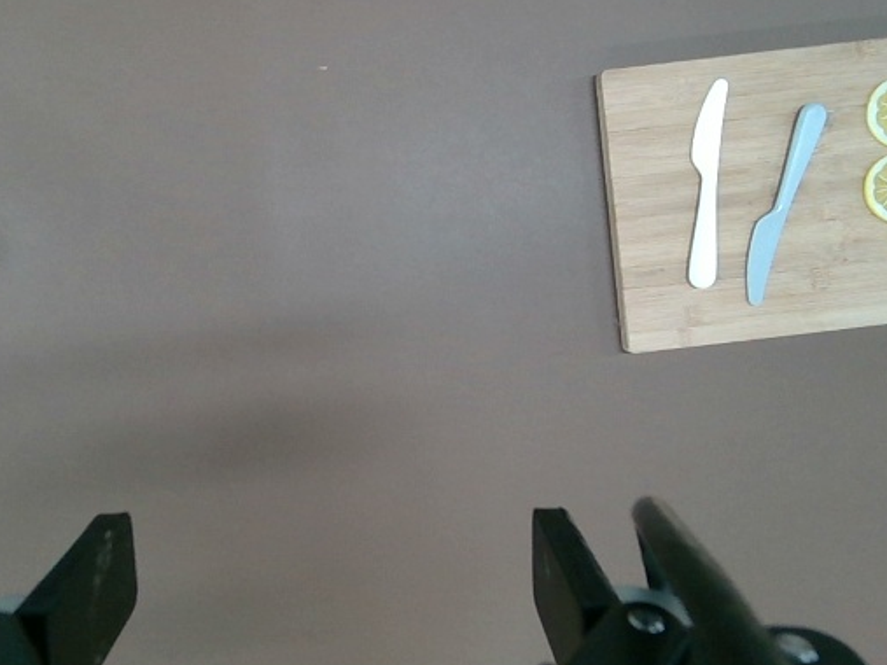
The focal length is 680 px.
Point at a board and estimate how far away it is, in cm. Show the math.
Pixel: (849, 270)
Opposite edges: (761, 53), (793, 333)
Size in the image = sqrt((793 - 761)**2 + (333 - 53)**2) = 282 px
Physical size ~ 23.7 cm
Depth = focal length * physical size / size in the image = 680 * 23.7 / 282 = 57.1 cm
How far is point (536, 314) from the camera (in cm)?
57.9
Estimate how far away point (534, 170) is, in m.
0.574
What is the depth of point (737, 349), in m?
0.580
